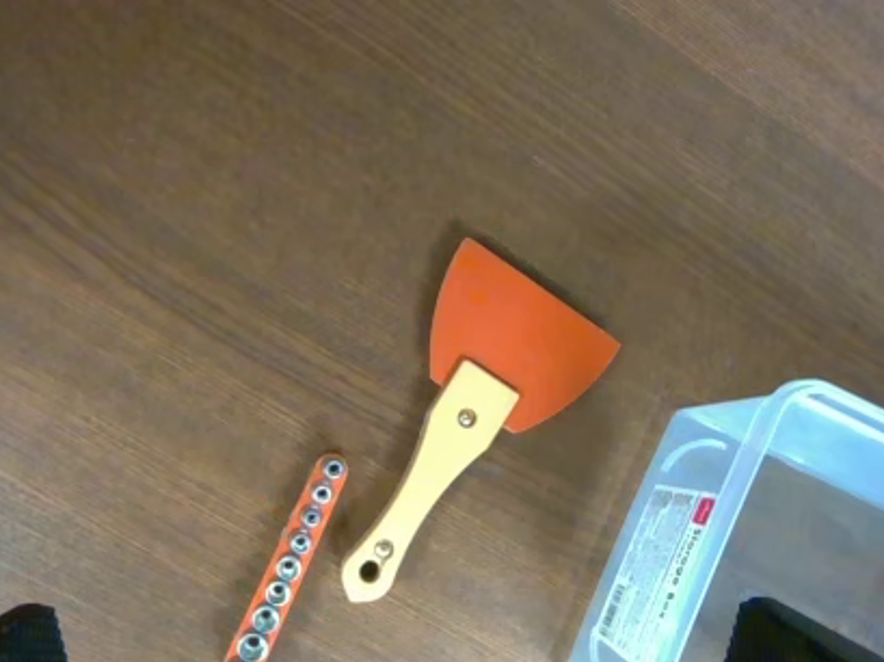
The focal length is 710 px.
Operator: Looking at the image, is the orange scraper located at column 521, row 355 situated on the gripper's left or right?
[A] left
[B] right
Robot: B
Operator: What depth does the camera see the wooden handle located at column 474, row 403 at?
[A] 35.0 cm
[B] 224.8 cm
[C] 120.9 cm
[D] 65.0 cm
Robot: A
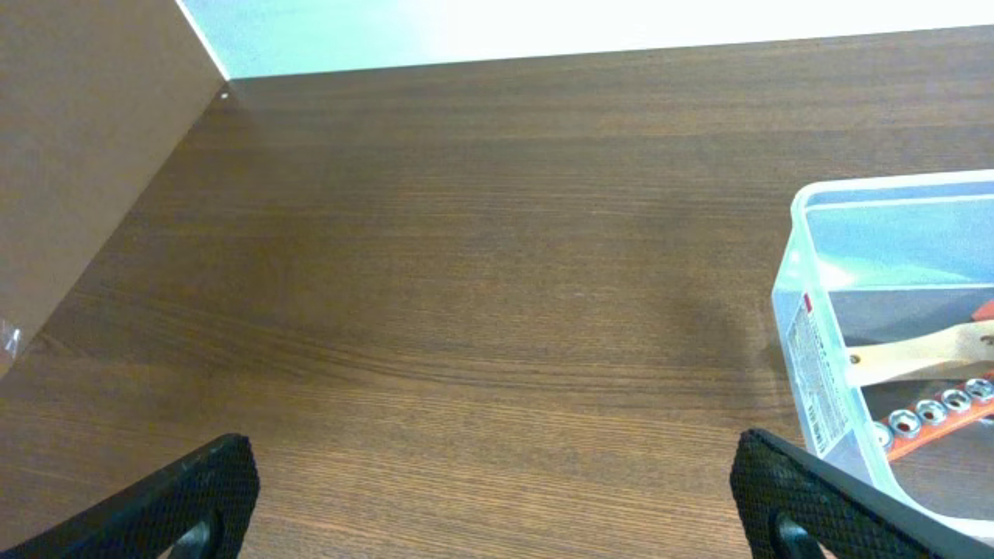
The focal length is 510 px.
Operator: Looking at the image, is the container located at column 886, row 278 situated on the gripper's left or right?
[A] left
[B] right
Robot: B
Operator: What depth does the camera see the white label at?
[A] 27.0 cm
[B] 13.8 cm
[C] 19.3 cm
[D] 9.8 cm
Robot: A
